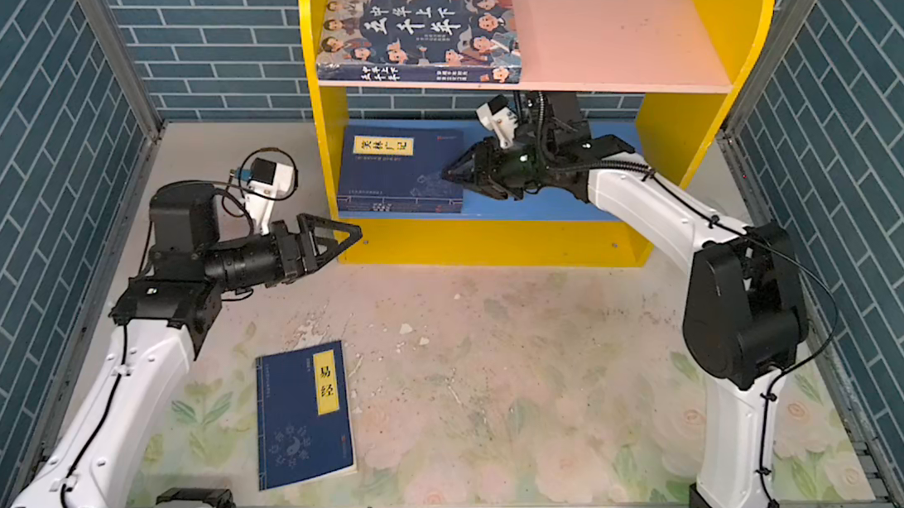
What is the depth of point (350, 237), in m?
0.71
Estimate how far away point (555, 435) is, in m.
0.85
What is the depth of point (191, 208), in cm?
60.7
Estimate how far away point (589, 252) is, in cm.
103.3
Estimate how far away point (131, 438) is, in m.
0.47
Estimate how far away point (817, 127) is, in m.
1.02
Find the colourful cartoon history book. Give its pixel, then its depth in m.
(374, 31), 0.736 m
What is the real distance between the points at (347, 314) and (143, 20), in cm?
65.1
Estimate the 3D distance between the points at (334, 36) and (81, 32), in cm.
58.5
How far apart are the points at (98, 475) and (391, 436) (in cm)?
48.6
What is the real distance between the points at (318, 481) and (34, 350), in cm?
47.2
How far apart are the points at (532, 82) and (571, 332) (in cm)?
43.7
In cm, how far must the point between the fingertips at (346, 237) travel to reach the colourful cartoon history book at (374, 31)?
25.4
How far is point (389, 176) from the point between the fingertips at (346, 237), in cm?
19.7
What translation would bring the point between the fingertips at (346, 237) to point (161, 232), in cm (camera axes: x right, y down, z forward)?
-16.5, -1.9, -15.1
